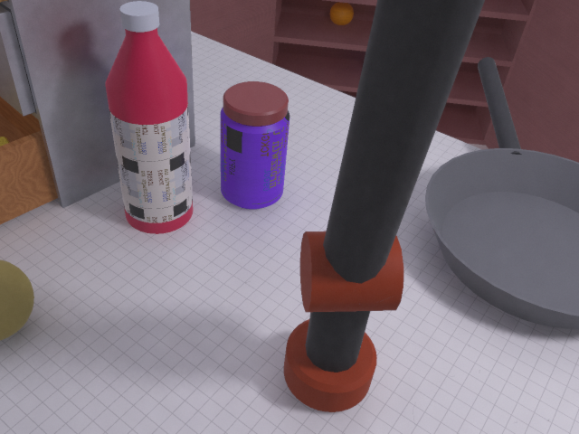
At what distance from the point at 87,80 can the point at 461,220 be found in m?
0.404

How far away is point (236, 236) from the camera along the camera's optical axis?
57.7 cm

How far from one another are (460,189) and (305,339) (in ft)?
0.950

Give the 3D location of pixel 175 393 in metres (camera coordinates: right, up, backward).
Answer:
(-0.088, -0.137, -0.442)

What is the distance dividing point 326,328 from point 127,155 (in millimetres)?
245

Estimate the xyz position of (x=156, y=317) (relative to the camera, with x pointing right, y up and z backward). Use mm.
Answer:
(-115, -88, -494)

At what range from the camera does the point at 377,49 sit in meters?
0.242

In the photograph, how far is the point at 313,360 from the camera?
0.429 metres

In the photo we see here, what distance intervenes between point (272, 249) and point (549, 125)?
137.3cm

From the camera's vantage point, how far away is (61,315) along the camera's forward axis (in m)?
0.488

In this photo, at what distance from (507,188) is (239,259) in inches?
12.73

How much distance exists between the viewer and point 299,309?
514 millimetres

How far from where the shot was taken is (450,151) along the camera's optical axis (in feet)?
2.363

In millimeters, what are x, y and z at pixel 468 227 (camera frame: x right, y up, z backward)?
(188, -11, -609)

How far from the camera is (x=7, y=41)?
46.7cm

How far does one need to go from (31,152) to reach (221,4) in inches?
45.16

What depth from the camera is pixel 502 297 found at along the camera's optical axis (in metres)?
0.504

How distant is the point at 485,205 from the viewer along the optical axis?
638 millimetres
